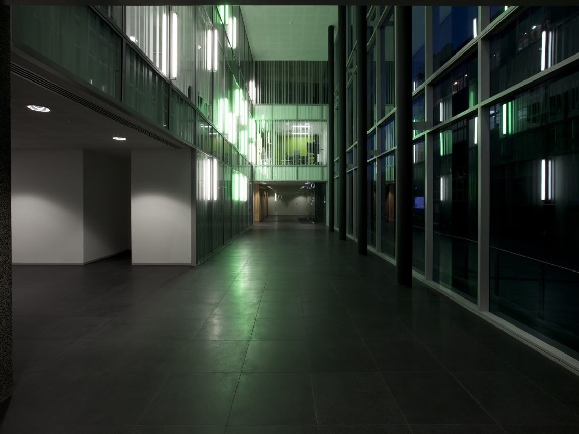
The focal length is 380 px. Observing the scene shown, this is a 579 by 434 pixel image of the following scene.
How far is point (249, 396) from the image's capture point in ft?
12.0

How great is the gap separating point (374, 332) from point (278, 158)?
25.5 meters

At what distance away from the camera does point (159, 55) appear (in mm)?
8453

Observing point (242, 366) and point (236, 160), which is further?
point (236, 160)

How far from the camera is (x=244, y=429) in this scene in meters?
3.15

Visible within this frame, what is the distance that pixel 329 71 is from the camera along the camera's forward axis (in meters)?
21.5

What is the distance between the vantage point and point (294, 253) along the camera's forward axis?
45.9 feet

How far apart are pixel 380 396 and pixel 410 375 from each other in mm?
611

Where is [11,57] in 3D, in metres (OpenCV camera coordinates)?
(-2.81, -1.62, 3.81)

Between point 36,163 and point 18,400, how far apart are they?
963cm

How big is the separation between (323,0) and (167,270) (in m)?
8.87

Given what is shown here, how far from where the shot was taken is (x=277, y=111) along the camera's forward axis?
29734 millimetres

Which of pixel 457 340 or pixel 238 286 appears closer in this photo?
pixel 457 340

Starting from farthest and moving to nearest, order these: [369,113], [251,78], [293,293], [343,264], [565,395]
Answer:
[251,78] > [369,113] > [343,264] > [293,293] > [565,395]

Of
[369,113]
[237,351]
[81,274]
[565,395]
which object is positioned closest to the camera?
[565,395]

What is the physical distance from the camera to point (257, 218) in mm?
37907

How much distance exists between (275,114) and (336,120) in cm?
771

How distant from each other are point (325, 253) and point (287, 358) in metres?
9.59

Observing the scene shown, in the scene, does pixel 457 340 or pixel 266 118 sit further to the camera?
pixel 266 118

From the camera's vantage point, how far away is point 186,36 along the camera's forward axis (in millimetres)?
10633

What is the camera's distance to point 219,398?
11.9 feet

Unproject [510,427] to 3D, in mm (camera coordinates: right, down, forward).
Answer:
(1872, 1780, 3187)

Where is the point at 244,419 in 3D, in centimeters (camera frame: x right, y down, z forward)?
(-39, 177, 329)
